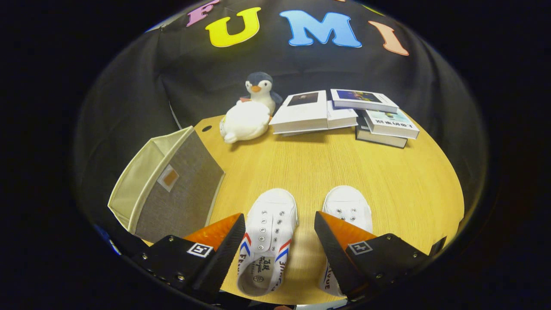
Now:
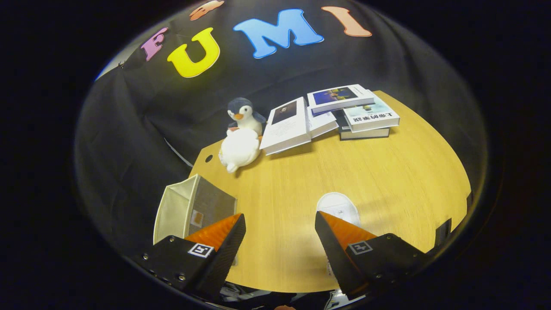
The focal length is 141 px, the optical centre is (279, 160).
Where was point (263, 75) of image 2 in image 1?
[293, 61]
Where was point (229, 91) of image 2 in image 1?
[252, 68]
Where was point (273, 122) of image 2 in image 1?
[289, 104]
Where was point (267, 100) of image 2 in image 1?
[287, 86]
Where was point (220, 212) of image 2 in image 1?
[201, 180]
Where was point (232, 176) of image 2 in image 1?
[227, 148]
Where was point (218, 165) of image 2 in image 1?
[215, 135]
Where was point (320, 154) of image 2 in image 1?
[332, 147]
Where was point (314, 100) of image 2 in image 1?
[337, 95]
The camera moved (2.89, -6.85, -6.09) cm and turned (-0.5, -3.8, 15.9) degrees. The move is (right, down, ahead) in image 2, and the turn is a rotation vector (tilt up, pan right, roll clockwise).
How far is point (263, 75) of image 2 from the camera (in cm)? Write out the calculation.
Same point in image 1: (293, 61)
Lens distortion: too large to triangulate
Depth ≈ 56.9 cm
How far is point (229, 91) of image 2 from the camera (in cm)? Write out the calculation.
Same point in image 1: (252, 68)
Lens distortion: too large to triangulate
Depth ≈ 63.3 cm
